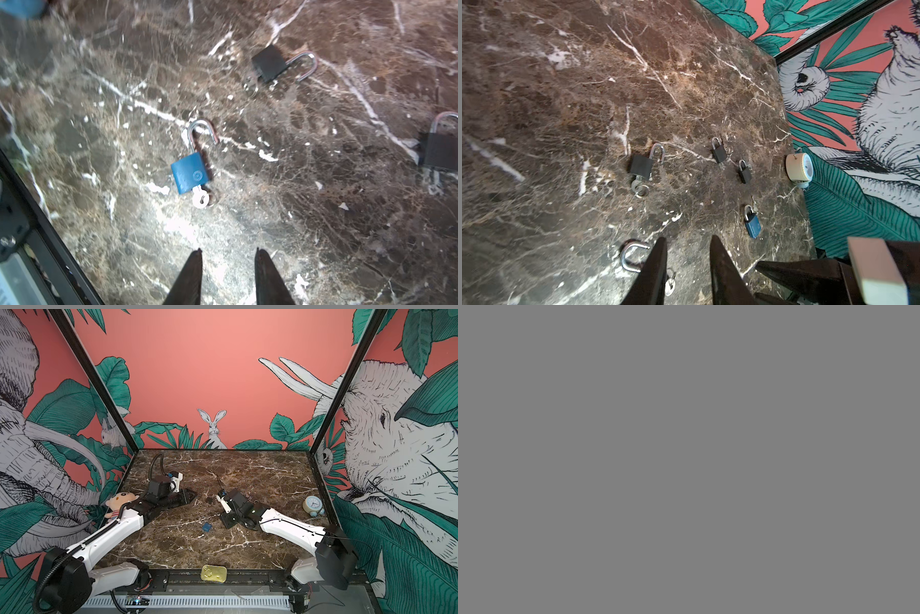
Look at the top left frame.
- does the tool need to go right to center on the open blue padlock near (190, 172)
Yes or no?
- no
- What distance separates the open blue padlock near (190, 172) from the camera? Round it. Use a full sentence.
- From where the picture was taken, the open blue padlock near (190, 172) is about 8 inches away.
